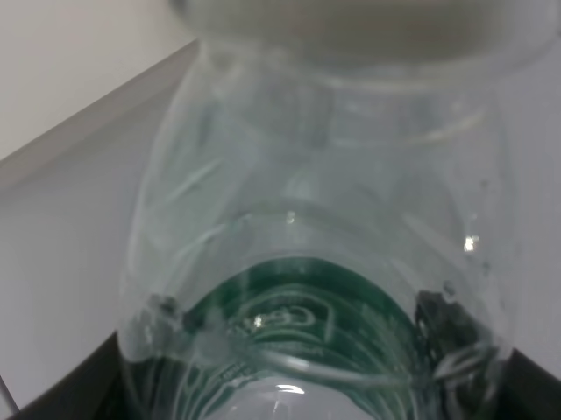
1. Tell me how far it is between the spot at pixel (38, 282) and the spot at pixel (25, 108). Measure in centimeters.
11.5
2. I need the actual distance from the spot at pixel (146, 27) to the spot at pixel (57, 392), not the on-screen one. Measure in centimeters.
20.7
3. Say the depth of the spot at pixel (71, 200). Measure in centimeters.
29.6
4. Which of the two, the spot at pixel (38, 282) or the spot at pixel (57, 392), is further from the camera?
spot at pixel (38, 282)
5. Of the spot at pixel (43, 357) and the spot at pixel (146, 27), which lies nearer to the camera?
spot at pixel (146, 27)
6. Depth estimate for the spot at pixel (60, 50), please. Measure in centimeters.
23.0
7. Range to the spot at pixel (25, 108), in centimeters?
23.2
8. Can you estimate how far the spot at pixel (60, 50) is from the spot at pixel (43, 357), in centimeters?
16.6
